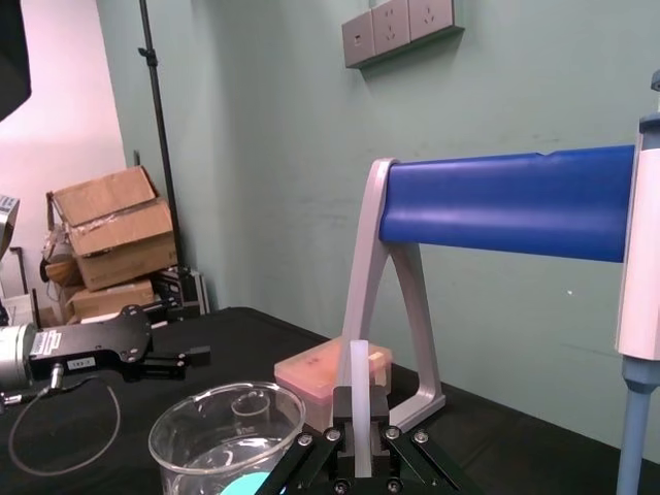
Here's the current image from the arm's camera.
- the spot at pixel (237, 417) distance from lens: 294 mm
- d_depth(the spot at pixel (458, 282), the spot at pixel (477, 48)): 120 mm
- distance from camera to the spot at pixel (19, 190): 2116 mm
- the spot at pixel (382, 48) distance from viewpoint: 763 mm
- distance from the spot at pixel (382, 48) to the spot at pixel (458, 282): 466 mm
